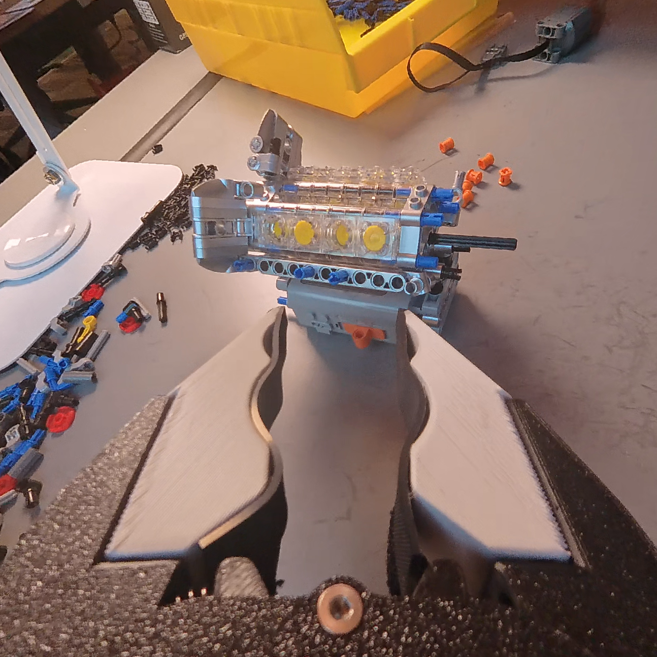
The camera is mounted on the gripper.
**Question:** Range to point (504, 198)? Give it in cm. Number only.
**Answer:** 24.7

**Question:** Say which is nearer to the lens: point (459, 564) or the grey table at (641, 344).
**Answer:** point (459, 564)

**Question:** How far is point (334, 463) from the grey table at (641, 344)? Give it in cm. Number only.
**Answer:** 14.7

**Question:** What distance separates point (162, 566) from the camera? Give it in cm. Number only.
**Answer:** 5.9

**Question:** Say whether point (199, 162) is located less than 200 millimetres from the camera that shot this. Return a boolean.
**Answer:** False

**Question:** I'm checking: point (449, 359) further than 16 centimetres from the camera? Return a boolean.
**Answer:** False

